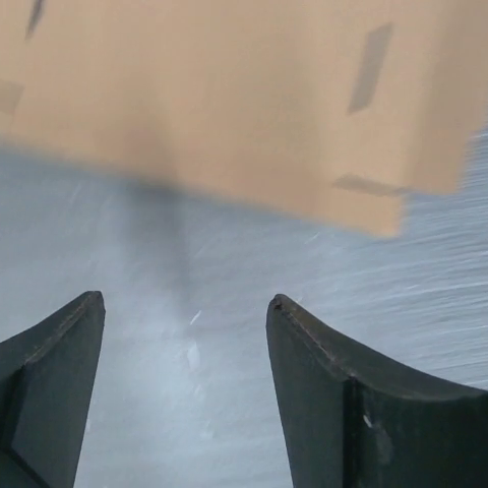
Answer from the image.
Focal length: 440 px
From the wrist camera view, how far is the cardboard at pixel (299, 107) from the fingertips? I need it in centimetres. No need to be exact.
16

